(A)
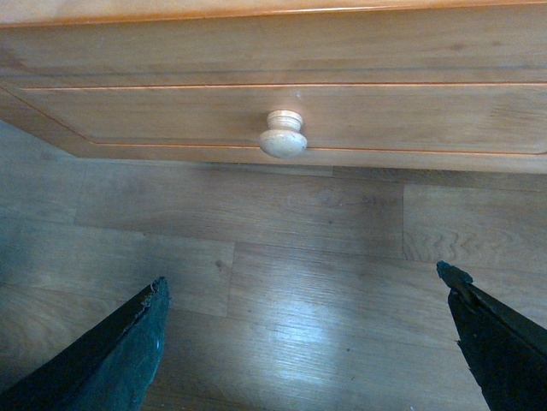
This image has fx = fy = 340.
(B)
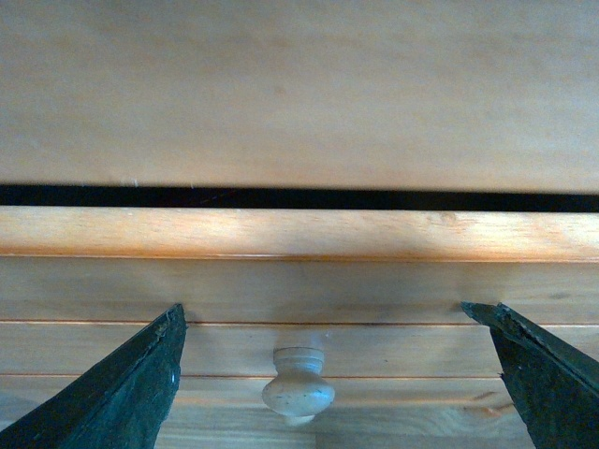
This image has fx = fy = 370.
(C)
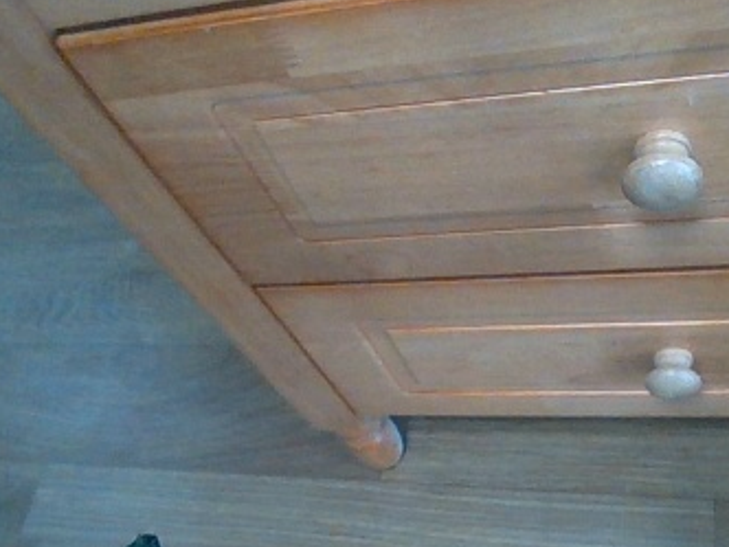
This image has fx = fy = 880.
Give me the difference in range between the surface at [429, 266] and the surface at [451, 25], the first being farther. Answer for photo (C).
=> ~4.3 inches
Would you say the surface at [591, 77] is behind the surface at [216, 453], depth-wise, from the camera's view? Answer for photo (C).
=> no
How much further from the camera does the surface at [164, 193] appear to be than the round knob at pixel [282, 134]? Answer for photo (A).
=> ~15.2 inches
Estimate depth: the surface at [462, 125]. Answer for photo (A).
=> ~6.5 inches
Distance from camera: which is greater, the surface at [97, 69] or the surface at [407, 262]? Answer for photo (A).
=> the surface at [407, 262]
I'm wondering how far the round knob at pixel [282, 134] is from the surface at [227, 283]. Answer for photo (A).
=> ~14.6 inches
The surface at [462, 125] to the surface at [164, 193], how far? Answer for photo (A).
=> ~18.5 inches
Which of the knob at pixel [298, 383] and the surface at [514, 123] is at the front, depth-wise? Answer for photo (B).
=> the surface at [514, 123]
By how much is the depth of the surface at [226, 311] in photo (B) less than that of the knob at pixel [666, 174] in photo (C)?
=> 6.6 inches
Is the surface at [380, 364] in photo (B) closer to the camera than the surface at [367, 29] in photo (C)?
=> yes
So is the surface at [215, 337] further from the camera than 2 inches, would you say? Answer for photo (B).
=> yes
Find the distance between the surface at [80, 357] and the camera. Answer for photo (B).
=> ~4.7 inches
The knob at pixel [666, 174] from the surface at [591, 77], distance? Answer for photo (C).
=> ~1.5 inches
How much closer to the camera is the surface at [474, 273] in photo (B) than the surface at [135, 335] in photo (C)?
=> 26.8 inches
